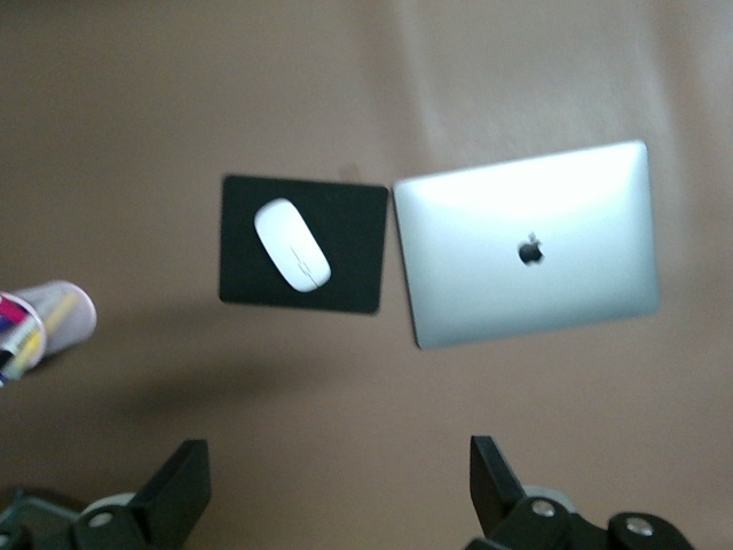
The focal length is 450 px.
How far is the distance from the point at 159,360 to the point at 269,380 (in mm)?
147

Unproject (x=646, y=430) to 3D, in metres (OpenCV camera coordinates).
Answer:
(0.360, 0.196, 0.573)

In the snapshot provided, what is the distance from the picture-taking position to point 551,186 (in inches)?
20.69

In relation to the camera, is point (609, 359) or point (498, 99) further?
point (609, 359)

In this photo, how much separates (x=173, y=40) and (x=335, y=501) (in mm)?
617

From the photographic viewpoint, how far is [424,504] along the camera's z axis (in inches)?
23.56

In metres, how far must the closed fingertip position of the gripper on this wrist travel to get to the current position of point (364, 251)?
0.40

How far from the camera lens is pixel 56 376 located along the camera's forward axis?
58.6 centimetres

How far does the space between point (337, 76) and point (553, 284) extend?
1.182 ft

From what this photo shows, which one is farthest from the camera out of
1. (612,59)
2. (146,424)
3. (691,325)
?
(146,424)

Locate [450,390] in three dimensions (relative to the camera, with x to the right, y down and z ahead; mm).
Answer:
(104, 142, 572)

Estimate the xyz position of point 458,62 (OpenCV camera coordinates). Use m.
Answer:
(0.103, -0.252, 0.512)

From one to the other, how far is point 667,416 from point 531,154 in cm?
38.1

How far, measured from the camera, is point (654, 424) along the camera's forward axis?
572 millimetres

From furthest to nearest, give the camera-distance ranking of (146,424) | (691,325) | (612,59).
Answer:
(146,424), (691,325), (612,59)

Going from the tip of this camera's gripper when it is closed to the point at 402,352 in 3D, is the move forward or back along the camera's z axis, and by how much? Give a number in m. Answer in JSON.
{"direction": "forward", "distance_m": 0.402}

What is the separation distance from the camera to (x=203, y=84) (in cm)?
52.4

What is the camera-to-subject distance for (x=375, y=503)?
0.60 metres

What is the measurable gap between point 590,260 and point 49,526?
766mm

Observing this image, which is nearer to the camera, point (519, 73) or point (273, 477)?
point (519, 73)

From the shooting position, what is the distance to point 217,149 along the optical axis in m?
0.54

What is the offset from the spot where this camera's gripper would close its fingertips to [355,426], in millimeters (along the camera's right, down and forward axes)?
(-9, 131, 420)

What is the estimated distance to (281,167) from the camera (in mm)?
536

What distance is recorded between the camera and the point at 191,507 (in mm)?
135

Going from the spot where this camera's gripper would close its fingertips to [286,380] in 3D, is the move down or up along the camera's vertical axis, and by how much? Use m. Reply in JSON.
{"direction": "down", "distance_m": 0.069}

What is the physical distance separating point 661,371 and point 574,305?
0.15 metres

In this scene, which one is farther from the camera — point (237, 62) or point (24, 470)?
point (24, 470)
